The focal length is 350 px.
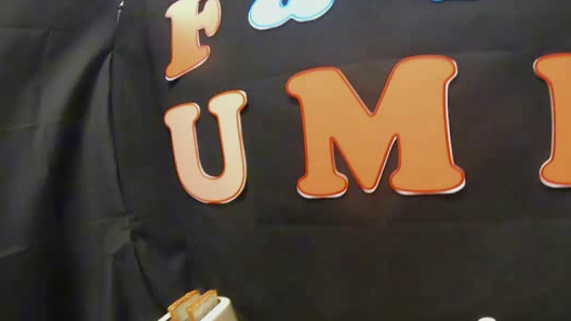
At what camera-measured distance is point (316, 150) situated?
701mm

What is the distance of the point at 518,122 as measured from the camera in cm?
52.2

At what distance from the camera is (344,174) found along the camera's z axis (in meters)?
0.681

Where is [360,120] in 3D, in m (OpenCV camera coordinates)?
(0.138, -0.088, 0.654)

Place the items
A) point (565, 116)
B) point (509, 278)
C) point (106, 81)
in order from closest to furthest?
point (565, 116)
point (509, 278)
point (106, 81)

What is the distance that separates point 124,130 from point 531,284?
3.582ft

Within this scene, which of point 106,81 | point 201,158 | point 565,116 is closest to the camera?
point 565,116

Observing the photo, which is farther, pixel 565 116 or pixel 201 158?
pixel 201 158

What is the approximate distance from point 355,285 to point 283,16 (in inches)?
27.15

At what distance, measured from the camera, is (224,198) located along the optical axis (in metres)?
0.823

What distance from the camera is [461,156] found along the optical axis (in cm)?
57.2

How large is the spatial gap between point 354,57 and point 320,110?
13.7 centimetres

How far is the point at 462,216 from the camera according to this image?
57.6cm

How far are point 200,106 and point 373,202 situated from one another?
1.613 feet

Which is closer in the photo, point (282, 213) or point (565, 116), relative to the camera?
point (565, 116)

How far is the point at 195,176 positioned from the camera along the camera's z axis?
86.2 cm

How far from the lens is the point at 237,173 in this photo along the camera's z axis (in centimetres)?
80.0

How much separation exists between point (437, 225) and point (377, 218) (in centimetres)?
11.5

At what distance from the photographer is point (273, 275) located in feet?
2.552

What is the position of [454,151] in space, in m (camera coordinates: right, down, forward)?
(0.296, -0.023, 0.577)

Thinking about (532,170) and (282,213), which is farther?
(282,213)

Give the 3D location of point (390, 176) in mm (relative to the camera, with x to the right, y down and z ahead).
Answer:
(194, 33, 635)

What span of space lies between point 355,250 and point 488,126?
377 mm
